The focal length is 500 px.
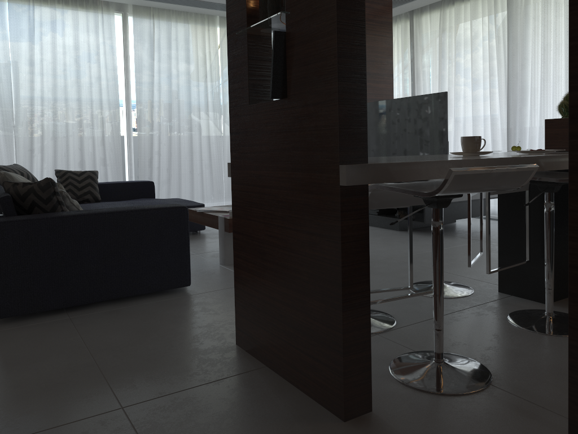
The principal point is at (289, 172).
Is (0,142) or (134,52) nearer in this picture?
(0,142)

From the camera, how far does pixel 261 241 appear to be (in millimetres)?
1855

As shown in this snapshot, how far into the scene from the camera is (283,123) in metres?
1.69

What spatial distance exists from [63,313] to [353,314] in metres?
1.73

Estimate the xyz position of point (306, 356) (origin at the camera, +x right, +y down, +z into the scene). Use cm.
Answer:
(6, 60, 163)

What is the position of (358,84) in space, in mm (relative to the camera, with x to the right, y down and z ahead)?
(203, -258, 1466)

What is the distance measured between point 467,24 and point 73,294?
5.15 meters

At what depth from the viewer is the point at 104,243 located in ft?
8.63

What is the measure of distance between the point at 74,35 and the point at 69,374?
468cm

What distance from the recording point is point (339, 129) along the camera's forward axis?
4.70 ft

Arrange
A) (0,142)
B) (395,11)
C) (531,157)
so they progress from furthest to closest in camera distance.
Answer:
(395,11), (0,142), (531,157)

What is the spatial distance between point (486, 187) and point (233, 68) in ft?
3.44

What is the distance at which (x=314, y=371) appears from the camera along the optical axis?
62.7 inches

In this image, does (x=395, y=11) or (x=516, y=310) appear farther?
(x=395, y=11)

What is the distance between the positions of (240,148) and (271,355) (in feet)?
2.58

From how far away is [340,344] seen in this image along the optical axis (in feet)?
4.83

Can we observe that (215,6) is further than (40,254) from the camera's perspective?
Yes

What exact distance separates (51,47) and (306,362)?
5098mm

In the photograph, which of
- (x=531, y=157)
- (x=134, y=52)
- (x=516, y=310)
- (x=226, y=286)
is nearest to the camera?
(x=531, y=157)

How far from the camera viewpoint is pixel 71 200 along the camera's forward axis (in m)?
2.90

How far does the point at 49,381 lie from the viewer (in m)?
1.79

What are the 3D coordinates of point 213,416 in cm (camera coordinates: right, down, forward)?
(-23, 74, 152)

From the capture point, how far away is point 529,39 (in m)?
5.18
